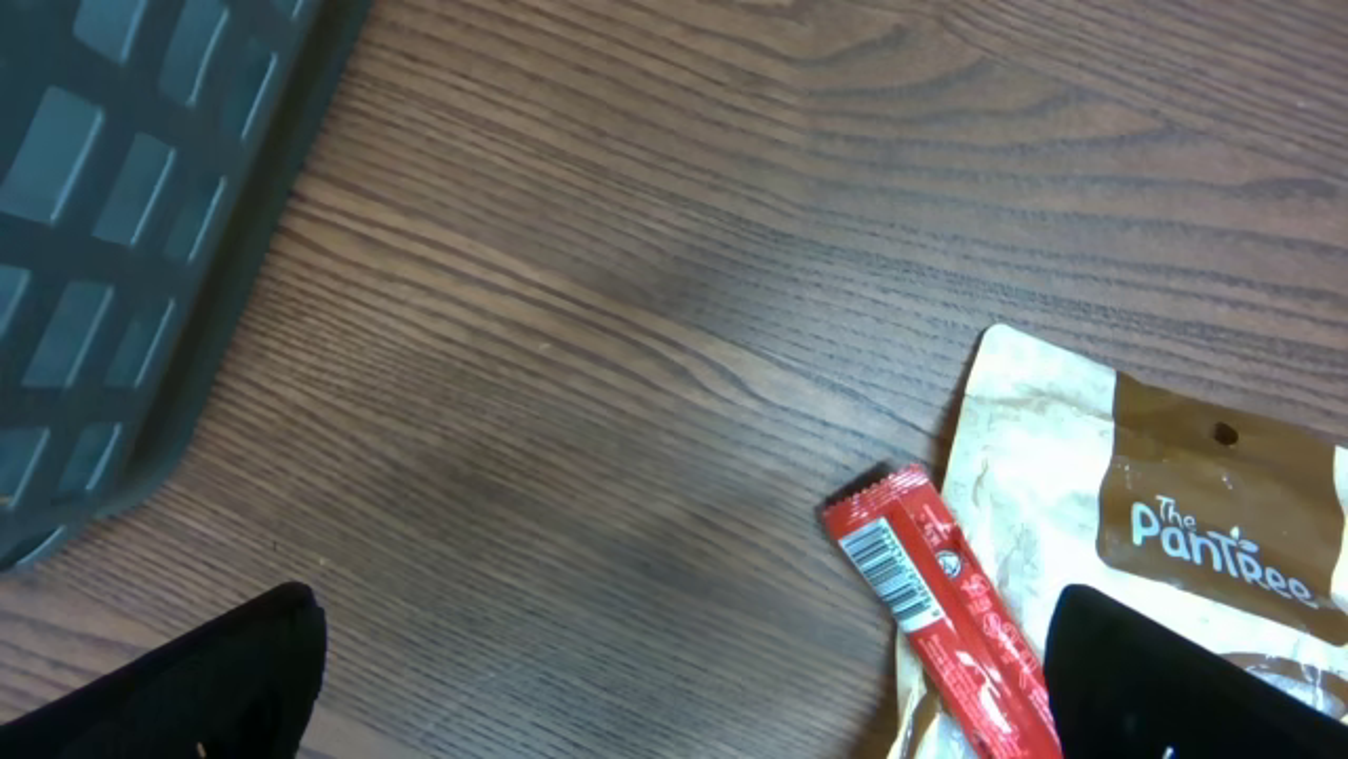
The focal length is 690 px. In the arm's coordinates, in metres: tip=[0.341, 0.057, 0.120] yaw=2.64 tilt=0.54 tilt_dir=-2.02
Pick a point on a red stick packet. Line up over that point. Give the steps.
Red stick packet: pixel (891, 526)
Spot straight below the gripper: (684, 518)
Gap right in the picture ≈ 0.063 m
Gap up in the picture ≈ 0.000 m
Picture right, in the arm's axes = (cos(yaw), sin(yaw)) = (cos(2.64), sin(2.64)) = (-0.877, 0.481)
Picture up, in the arm's axes = (-sin(yaw), cos(yaw)) = (-0.481, -0.877)
Move = gap right · picture right + gap up · picture up = 0.063 · (-0.877, 0.481) + 0.000 · (-0.481, -0.877) = (-0.055, 0.030) m
New position = tip + move = (0.341, 0.057) + (-0.055, 0.030) = (0.286, 0.087) m
Length of the move = √((-0.055)² + 0.030²) = 0.063 m
Already lined up (within 0.02 m)? 0.063 ≥ 0.02, so no
